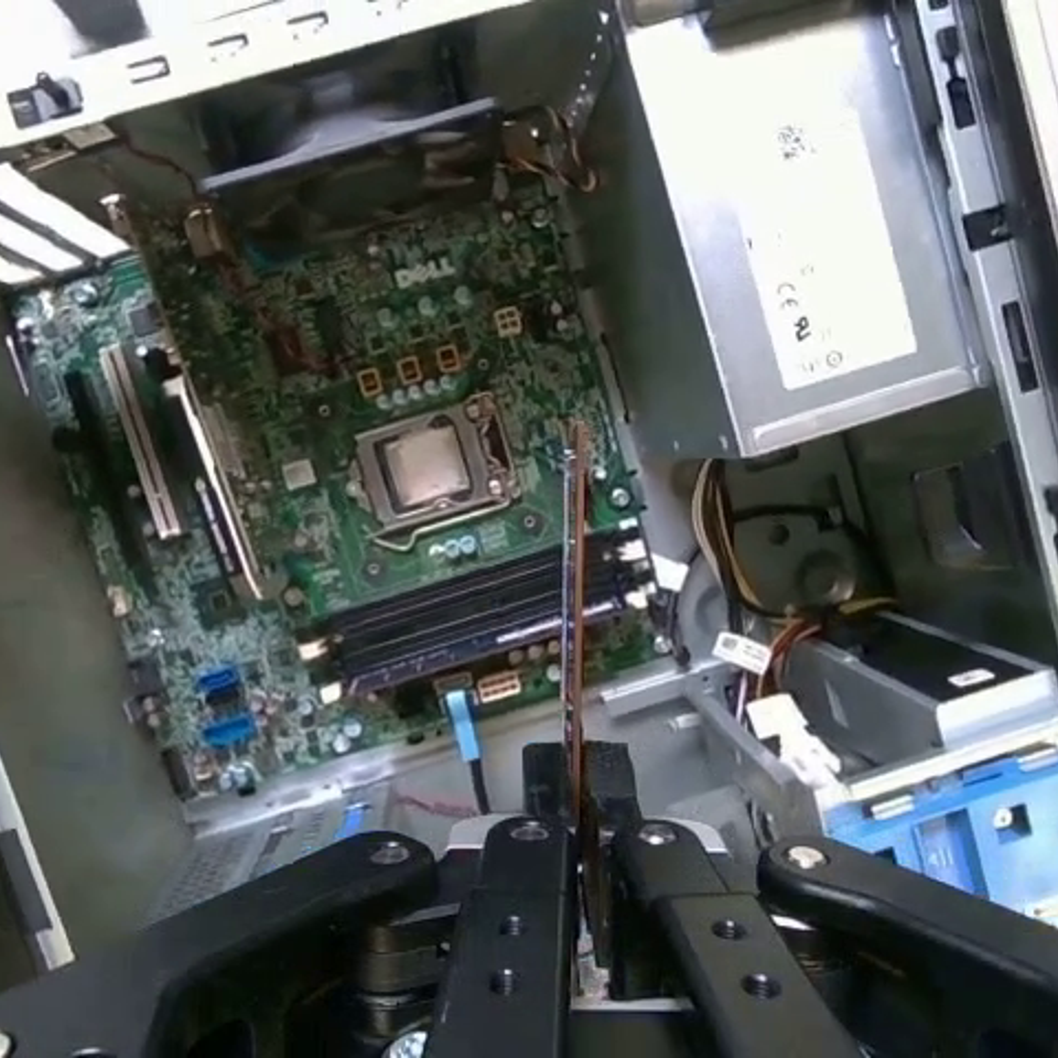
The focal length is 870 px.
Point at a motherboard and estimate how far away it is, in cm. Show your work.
Pixel: (311, 446)
Endpoints: (87, 527), (603, 374)
Apparent span = √((603 - 87)² + (527 - 374)²) = 538 px
Real span ≈ 24.4 cm
Depth = focal length · real span / apparent span = 870 · 24.4 / 538 = 39.5 cm
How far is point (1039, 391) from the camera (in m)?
0.255
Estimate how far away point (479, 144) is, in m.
0.279
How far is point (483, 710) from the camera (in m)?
0.409
